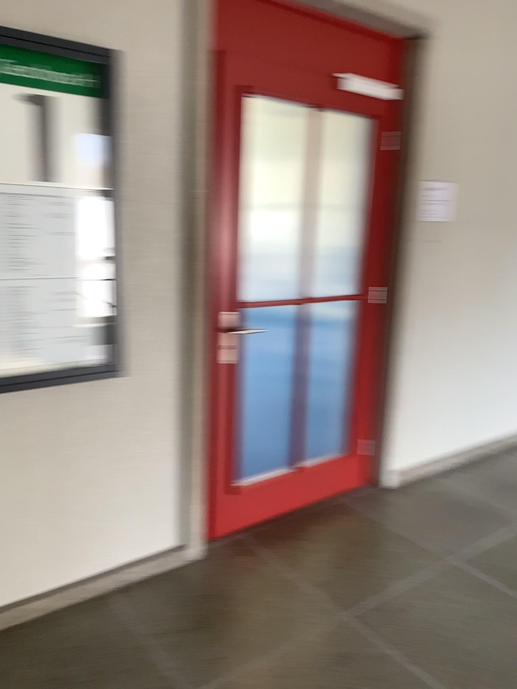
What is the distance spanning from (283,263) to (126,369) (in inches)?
35.5

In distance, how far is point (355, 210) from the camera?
2941mm

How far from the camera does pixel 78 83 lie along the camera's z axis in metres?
1.91

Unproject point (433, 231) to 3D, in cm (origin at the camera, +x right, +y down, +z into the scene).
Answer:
(98, -63, 324)

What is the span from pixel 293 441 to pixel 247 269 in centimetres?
95

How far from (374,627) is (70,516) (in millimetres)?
1219

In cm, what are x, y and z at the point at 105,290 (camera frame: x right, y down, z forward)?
(-56, -19, 209)

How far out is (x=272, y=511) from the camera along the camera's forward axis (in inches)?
115

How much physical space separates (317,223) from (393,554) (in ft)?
5.18

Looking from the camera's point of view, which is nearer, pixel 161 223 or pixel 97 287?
pixel 97 287

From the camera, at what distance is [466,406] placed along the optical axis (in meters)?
3.72

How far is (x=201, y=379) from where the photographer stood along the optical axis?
2.47 m

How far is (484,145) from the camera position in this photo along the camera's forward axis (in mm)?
3225

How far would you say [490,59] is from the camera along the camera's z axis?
3.09 metres

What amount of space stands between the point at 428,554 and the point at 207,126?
2102mm

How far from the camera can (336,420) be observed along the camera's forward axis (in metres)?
3.14

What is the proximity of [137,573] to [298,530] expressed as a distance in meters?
0.82

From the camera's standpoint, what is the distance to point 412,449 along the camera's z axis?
3.54 m

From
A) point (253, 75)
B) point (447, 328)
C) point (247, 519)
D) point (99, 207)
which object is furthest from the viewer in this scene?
point (447, 328)

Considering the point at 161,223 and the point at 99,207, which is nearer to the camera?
the point at 99,207

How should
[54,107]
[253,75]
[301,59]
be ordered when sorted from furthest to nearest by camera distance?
[301,59], [253,75], [54,107]

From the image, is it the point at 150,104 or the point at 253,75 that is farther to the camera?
the point at 253,75

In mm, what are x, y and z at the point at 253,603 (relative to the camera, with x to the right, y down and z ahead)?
(-25, 1019, 2250)
